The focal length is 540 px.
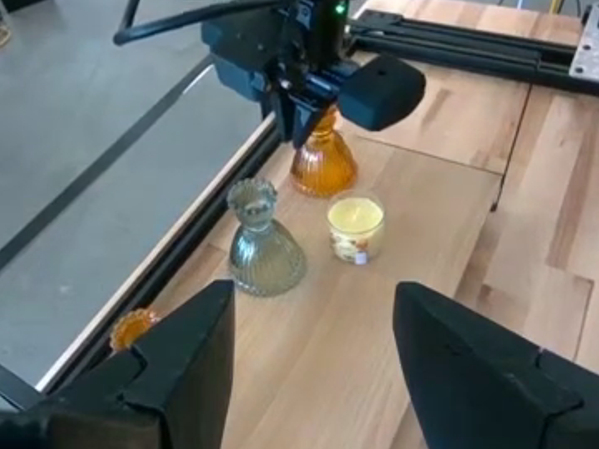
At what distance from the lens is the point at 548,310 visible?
485 millimetres

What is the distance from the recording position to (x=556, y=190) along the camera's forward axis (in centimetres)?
57.6

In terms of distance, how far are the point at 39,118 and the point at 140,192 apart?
28.67 inches

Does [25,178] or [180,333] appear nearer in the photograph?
[180,333]

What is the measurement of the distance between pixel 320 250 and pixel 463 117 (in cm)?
29.3

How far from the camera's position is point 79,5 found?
282.0cm

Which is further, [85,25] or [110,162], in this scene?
[85,25]

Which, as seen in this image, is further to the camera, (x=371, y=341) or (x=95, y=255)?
(x=95, y=255)

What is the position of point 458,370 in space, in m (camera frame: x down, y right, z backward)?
(0.021, 0.023, -0.080)

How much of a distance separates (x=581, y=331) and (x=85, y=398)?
49.2 cm

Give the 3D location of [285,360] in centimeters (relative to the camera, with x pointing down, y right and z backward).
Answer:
(10.6, -1.2, -42.5)

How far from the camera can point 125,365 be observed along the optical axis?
68 millimetres

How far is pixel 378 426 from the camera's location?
0.39 m

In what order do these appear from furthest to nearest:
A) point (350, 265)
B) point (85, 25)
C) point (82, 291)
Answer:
point (85, 25) → point (82, 291) → point (350, 265)

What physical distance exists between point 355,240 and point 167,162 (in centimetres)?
158.6

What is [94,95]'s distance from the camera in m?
2.26

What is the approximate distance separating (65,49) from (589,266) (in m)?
2.63

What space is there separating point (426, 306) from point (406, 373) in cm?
1.6

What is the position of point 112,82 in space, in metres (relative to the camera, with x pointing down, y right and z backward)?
(-0.630, -0.831, -2.318)

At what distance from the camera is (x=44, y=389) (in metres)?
0.45

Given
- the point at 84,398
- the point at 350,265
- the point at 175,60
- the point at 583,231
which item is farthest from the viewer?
the point at 175,60

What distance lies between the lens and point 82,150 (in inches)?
79.76

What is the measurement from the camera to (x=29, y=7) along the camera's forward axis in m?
2.86
